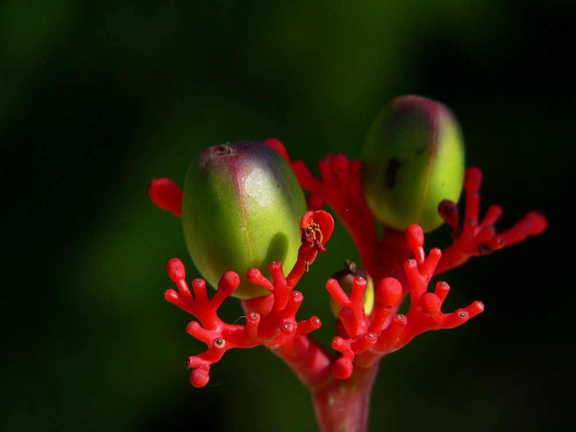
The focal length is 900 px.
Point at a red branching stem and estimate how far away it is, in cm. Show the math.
Pixel: (258, 310)
Edges: (194, 336), (330, 234)
Size in the image = √((330 - 194)² + (336 - 234)²) = 170 px
Physical size ≈ 1.7 cm
Depth = focal length · physical size / size in the image = 900 · 1.7 / 170 = 9.0 cm
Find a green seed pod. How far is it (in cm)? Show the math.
Pixel: (242, 212)
Edges: (239, 142), (244, 298)
Size in the image = √((244 - 239)² + (298 - 142)²) = 156 px
Physical size ≈ 1.5 cm
Depth = focal length · physical size / size in the image = 900 · 1.5 / 156 = 8.7 cm
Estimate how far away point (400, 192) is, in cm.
9.8
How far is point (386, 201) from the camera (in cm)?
9.9
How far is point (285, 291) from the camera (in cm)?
8.7
